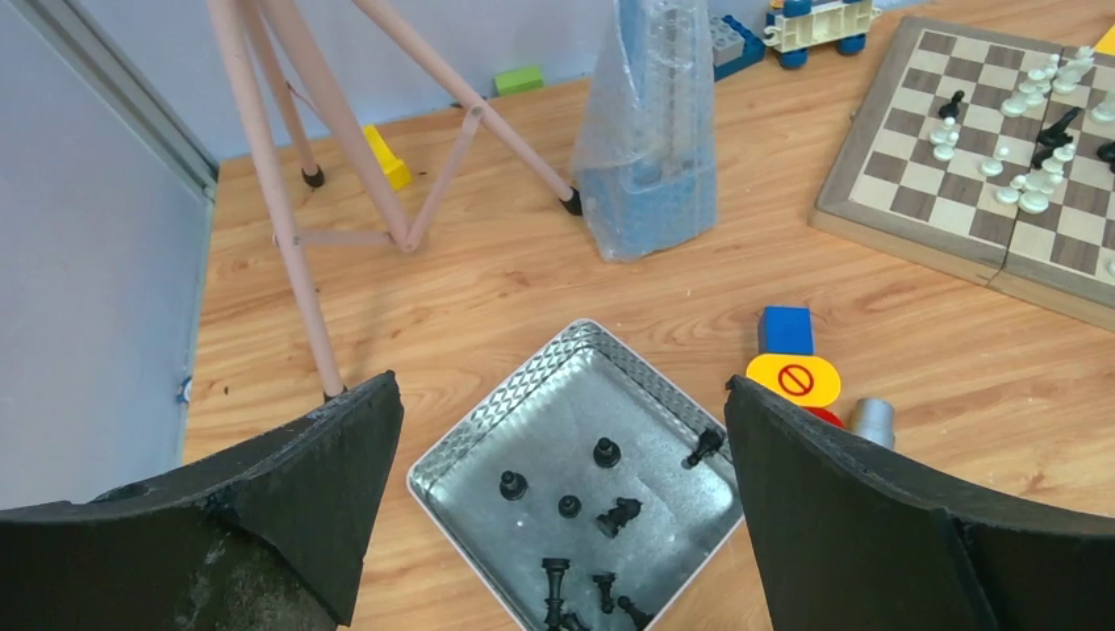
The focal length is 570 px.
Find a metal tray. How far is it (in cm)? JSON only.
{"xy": [489, 434], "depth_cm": 42.4}
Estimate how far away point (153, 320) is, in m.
0.483
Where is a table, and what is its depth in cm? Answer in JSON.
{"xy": [434, 283], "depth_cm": 50.3}
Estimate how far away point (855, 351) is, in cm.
43.2
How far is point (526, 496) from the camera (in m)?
0.400
